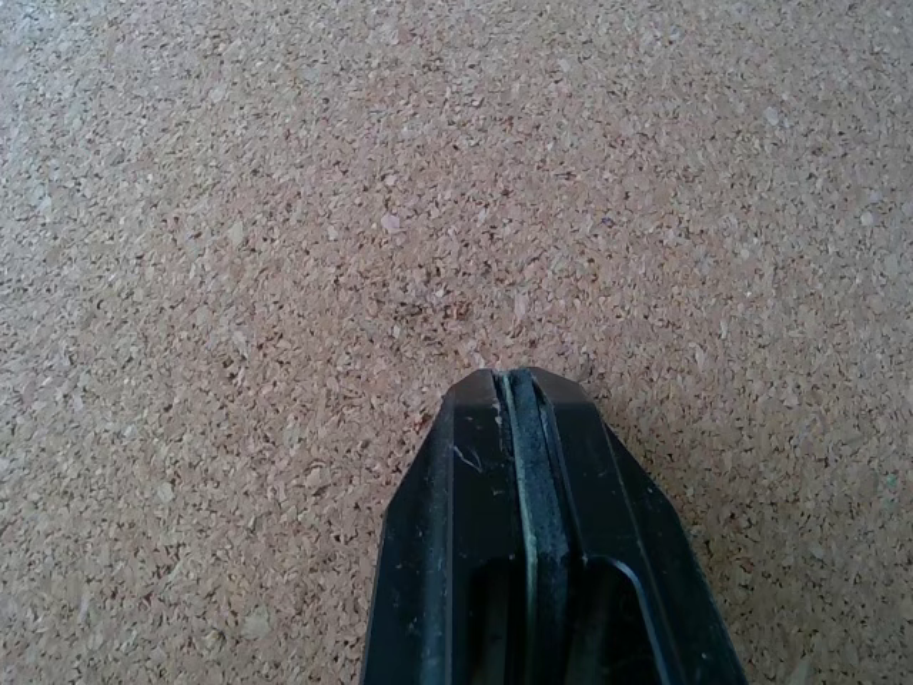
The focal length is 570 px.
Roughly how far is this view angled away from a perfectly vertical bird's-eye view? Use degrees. 19
